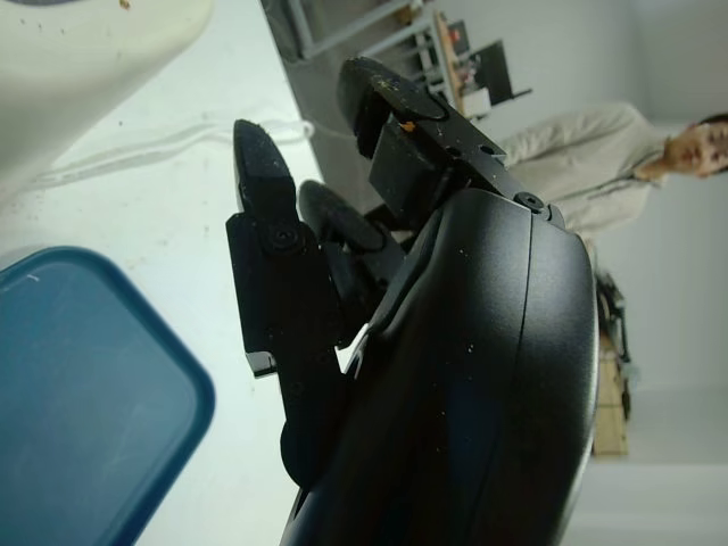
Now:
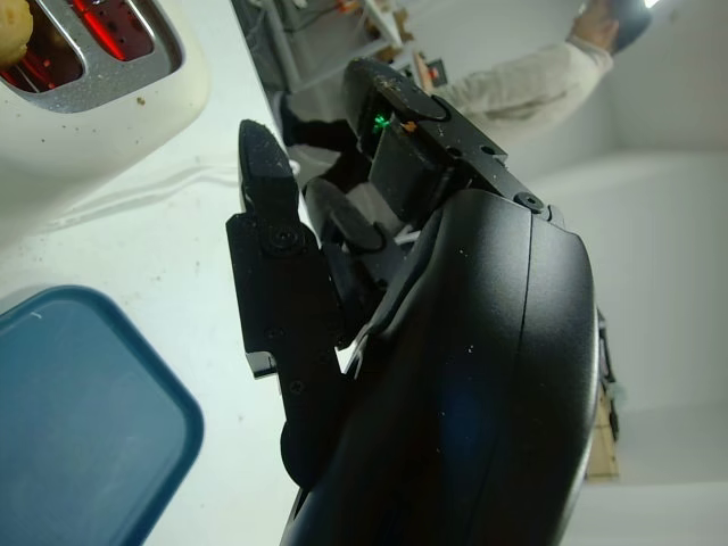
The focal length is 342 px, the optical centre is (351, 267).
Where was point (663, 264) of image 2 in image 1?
[688, 244]
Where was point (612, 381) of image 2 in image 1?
[627, 361]
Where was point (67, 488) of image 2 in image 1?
[71, 460]
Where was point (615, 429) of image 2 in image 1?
[627, 408]
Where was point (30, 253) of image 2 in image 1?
[24, 210]
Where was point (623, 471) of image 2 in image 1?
[632, 451]
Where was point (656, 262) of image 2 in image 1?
[681, 241]
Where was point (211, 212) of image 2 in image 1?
[220, 173]
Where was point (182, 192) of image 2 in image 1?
[189, 151]
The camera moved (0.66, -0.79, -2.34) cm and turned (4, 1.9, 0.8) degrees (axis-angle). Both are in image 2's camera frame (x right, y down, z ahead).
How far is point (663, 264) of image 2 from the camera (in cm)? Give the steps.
In image 1: (688, 244)
Lens distortion: small
Corrected for the turn = (688, 244) rotated by (-4, -1.9, -0.8) degrees = (665, 264)
Parallax in x = 665 - 663 = 2 px, too small to triangulate
Depth: about 274.4 cm
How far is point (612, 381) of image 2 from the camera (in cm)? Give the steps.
In image 1: (627, 361)
Lens distortion: small
Corrected for the turn = (627, 361) rotated by (-4, -1.9, -0.8) degrees = (616, 381)
Parallax in x = 616 - 612 = 4 px, too small to triangulate
Depth: about 286.0 cm
